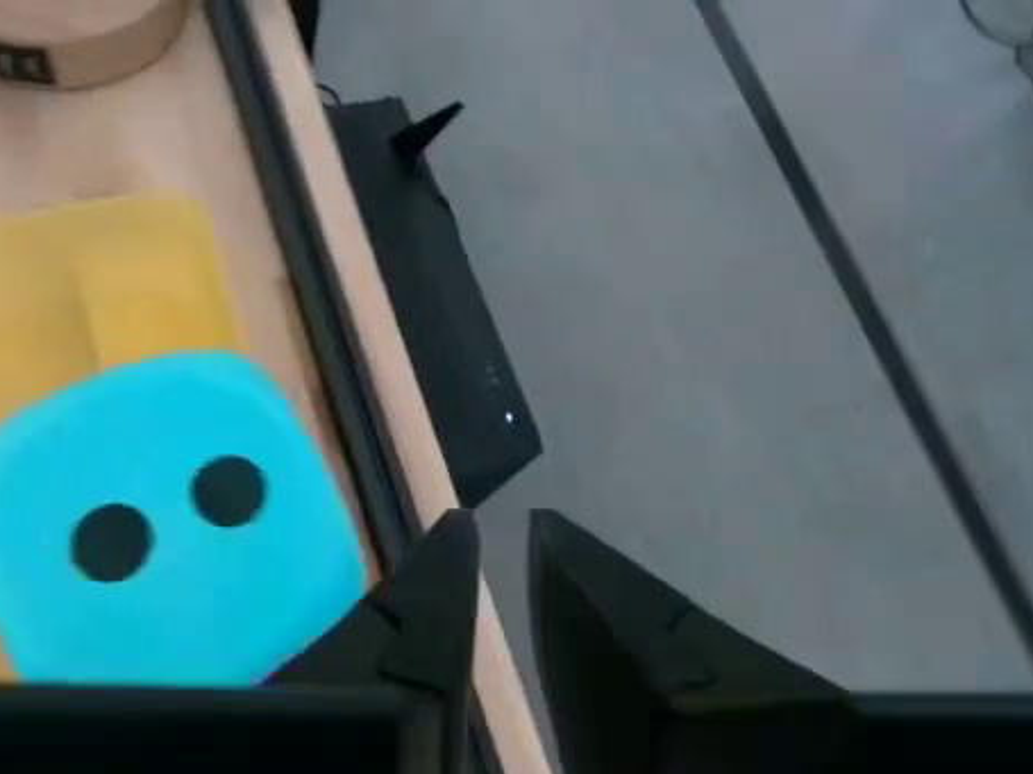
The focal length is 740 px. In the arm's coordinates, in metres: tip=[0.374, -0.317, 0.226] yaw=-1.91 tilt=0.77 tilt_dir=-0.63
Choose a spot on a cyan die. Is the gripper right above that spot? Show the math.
Cyan die: at (148, 545)
Spot straight below the gripper: (312, 642)
Offset right in the picture ≈ -0.056 m
Offset up in the picture ≈ 0.008 m
Picture right, in the arm's axes = (cos(yaw), sin(yaw)) = (cos(-1.91), sin(-1.91)) = (-0.333, -0.943)
Picture up, in the arm's axes = (-sin(yaw), cos(yaw)) = (0.943, -0.333)
Move = offset right × picture right + offset up × picture up = -0.056 × (-0.333, -0.943) + 0.008 × (0.943, -0.333) = (0.026, 0.050) m
Target = tip + move = (0.374, -0.317) + (0.026, 0.050) = (0.400, -0.267) m
Distance to move = √(0.026² + 0.050²) = 0.056 m
Lined up (within 0.02 m)? 0.056 ≥ 0.02, so no
